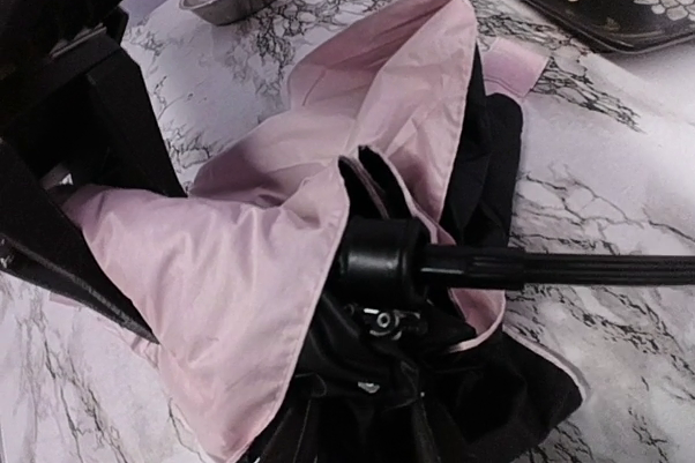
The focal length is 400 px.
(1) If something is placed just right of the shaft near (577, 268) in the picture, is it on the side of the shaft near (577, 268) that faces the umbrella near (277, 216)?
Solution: no
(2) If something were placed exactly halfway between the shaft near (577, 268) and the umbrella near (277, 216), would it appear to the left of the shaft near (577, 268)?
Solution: yes
